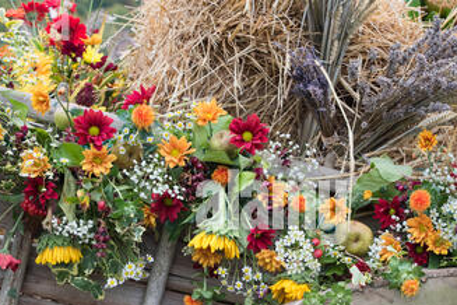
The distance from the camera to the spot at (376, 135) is 7 feet.
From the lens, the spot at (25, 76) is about 6 feet away.
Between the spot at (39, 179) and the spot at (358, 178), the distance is 2 feet.
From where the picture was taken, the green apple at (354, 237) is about 6 feet away.
